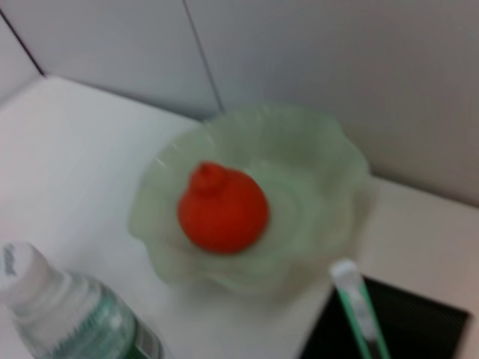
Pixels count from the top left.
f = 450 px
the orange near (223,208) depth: 389 mm.
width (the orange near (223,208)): 79 mm.
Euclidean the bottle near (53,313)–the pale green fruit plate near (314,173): 272 mm.
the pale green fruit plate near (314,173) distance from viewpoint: 448 mm.
